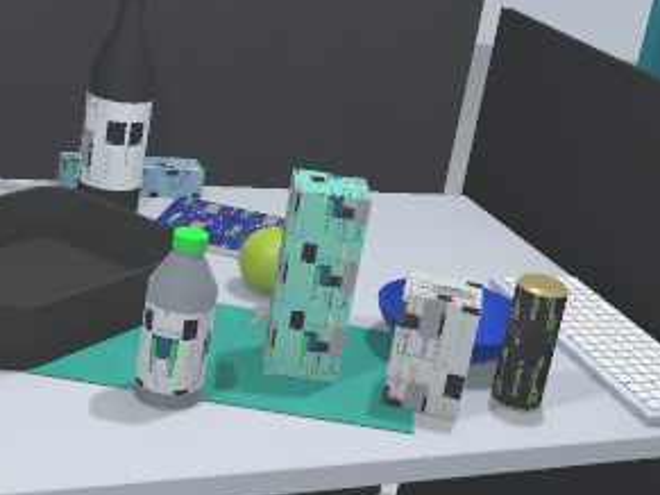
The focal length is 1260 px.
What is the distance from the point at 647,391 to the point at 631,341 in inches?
5.01

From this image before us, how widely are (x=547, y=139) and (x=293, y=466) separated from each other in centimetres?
78.3

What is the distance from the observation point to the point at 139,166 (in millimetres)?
1578

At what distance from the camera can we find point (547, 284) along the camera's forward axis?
1241mm

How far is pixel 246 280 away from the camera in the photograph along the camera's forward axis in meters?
1.43

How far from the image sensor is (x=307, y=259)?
121.4 cm

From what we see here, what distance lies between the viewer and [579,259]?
5.439ft

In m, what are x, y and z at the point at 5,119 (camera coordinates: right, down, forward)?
(-0.426, -0.171, 1.726)

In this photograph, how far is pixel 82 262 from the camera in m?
1.44

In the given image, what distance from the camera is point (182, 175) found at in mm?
1688

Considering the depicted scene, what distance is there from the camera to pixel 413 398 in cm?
122.8

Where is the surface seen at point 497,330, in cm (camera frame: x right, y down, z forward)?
(18.9, 9.4, 141.2)

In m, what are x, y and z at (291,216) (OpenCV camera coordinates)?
(-0.036, -0.029, 1.197)

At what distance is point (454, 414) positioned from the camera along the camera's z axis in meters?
1.23
